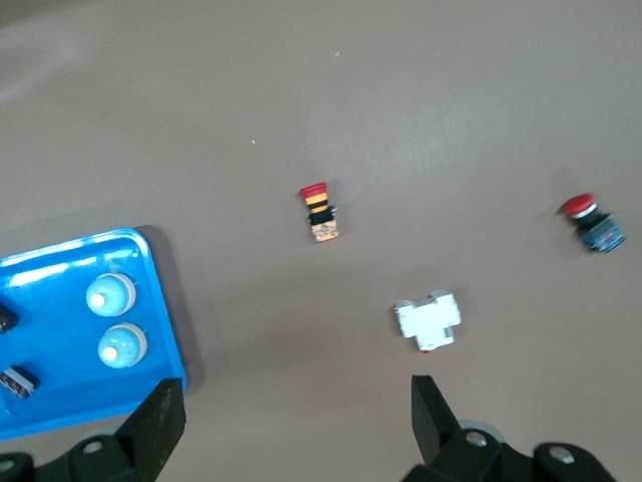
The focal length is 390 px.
lens-to-surface at x=601, y=91 distance - 0.52m
tray position in the image - x=60, y=246
